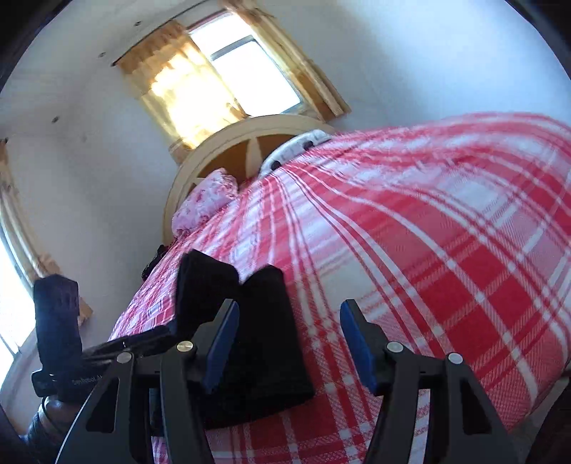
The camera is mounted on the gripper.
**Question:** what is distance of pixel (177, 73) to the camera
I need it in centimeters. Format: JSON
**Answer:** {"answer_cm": 134.2}

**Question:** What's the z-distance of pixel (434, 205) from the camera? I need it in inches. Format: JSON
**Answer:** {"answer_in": 7.3}

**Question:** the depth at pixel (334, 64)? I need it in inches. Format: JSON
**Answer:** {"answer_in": 54.1}

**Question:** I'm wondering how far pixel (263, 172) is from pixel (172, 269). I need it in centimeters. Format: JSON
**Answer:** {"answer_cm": 94.5}

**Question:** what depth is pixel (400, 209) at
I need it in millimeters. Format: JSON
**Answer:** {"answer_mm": 218}

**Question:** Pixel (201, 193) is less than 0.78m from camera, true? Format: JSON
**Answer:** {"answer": false}

